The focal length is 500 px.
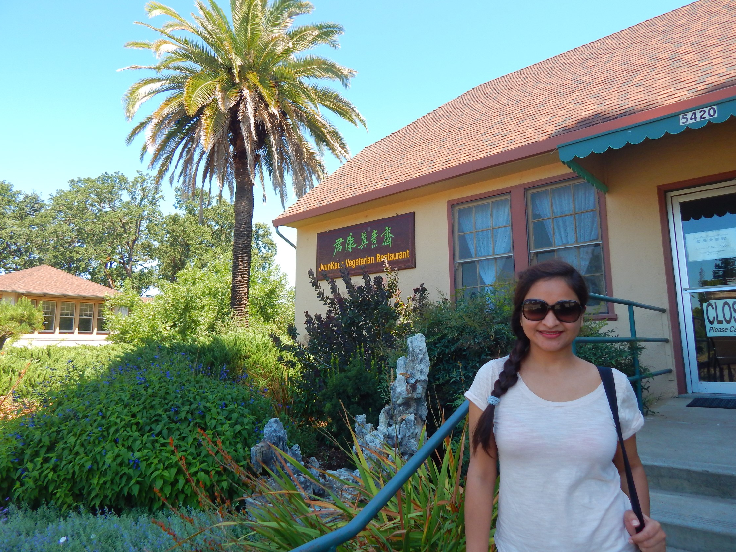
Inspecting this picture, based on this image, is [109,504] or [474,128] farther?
[474,128]

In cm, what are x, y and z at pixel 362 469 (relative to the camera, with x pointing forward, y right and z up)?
(288, -3, -112)

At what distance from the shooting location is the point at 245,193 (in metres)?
14.4

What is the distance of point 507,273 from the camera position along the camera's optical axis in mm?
7791

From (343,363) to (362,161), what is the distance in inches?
255

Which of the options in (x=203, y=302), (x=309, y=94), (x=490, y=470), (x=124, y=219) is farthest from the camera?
(x=124, y=219)

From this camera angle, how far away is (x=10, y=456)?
15.0 ft

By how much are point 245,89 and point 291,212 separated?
4243 mm

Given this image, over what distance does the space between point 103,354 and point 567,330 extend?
1133 cm

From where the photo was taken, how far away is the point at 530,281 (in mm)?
1826

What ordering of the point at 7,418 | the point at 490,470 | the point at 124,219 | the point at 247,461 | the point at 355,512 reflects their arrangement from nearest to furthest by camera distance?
1. the point at 490,470
2. the point at 355,512
3. the point at 247,461
4. the point at 7,418
5. the point at 124,219

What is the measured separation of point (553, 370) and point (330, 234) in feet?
29.0

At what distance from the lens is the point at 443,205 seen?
866 centimetres

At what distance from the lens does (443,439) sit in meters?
2.28

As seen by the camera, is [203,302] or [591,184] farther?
[203,302]

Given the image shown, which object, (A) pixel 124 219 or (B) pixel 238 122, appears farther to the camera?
(A) pixel 124 219

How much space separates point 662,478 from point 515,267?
4528 millimetres

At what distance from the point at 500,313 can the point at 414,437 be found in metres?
2.16

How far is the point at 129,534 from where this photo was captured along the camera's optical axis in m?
3.28

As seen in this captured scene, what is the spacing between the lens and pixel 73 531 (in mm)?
3500

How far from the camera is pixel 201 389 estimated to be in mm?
5211

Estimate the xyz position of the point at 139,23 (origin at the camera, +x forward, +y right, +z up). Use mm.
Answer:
(13074, -5965, 6605)

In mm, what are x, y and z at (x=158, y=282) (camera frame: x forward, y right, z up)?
(20258, -8484, -255)
